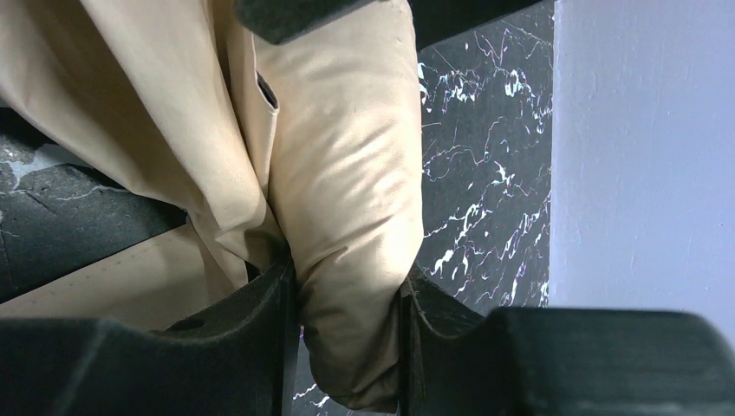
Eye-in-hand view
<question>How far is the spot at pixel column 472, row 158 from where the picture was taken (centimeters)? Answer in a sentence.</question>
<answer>Along the camera's viewing axis, the spot at pixel column 472, row 158 is 29.4 cm out.</answer>
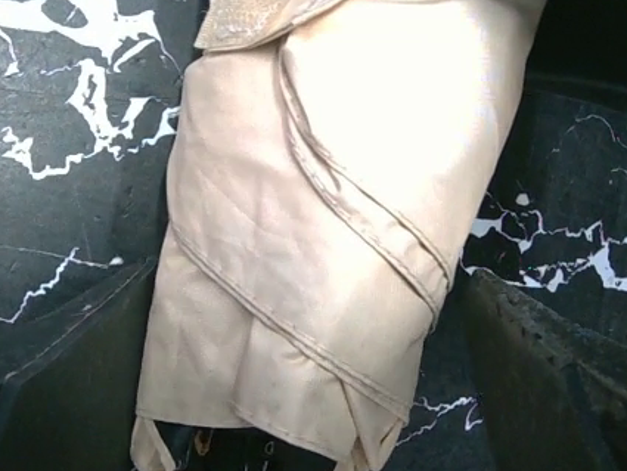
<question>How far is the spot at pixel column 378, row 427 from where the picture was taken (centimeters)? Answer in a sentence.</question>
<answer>Along the camera's viewing axis, the spot at pixel column 378, row 427 is 11.8 cm out.</answer>
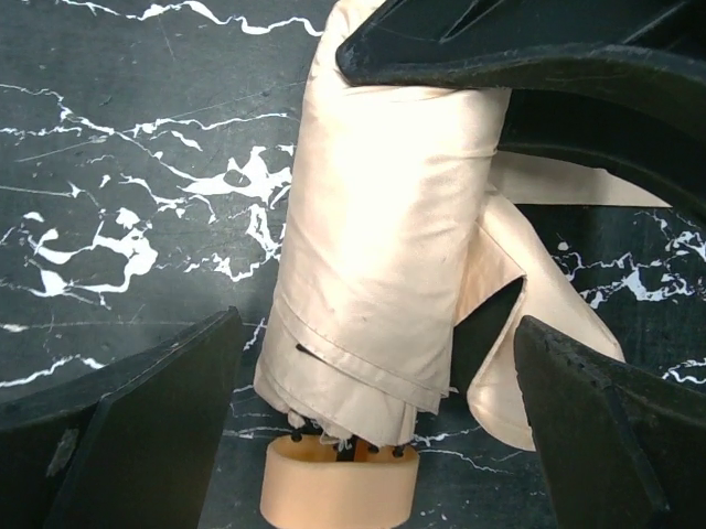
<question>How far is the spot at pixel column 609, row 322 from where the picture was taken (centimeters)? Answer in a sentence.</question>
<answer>Along the camera's viewing axis, the spot at pixel column 609, row 322 is 20.2 cm out.</answer>
